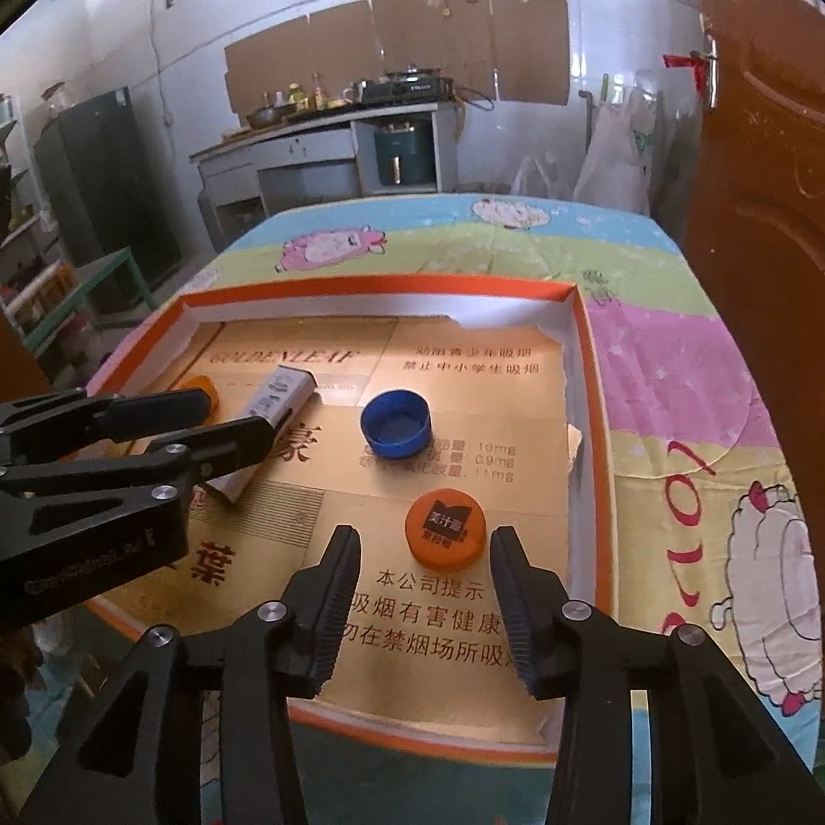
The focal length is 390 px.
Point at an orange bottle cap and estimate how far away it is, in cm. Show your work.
Pixel: (443, 525)
Endpoints: (436, 489), (456, 570)
Apparent span = √((456 − 436)² + (570 − 489)²) = 83 px
True span ≈ 3.1 cm
Distance from the camera = focal length × true span ÷ apparent span = 390 × 3.1 ÷ 83 = 14.6 cm
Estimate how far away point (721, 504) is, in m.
0.146
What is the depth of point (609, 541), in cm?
11.3
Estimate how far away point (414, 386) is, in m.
0.200
